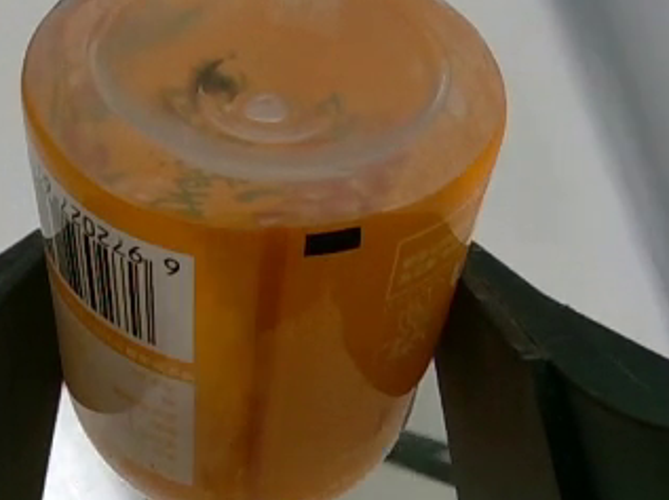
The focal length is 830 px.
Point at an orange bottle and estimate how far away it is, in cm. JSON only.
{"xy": [269, 123], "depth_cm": 9.8}
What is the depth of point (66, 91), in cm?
9.9
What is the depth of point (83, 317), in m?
0.107
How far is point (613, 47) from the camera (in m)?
0.605
